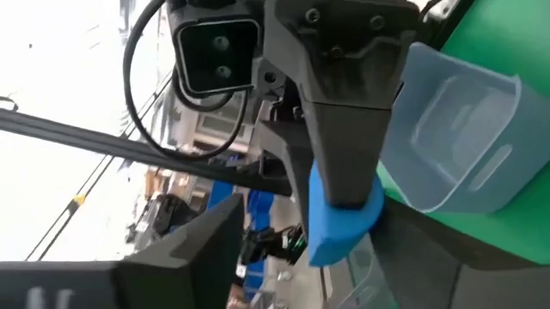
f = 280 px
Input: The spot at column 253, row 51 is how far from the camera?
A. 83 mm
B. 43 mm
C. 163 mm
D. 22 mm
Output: C.
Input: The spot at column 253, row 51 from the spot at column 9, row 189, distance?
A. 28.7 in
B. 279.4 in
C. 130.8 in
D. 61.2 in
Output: C.
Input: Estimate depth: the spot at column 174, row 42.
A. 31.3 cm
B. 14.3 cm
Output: B.
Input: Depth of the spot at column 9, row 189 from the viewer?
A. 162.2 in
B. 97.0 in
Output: B.
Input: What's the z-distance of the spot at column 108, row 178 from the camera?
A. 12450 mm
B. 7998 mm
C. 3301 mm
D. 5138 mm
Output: C.
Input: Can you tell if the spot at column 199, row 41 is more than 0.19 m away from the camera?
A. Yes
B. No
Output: B.
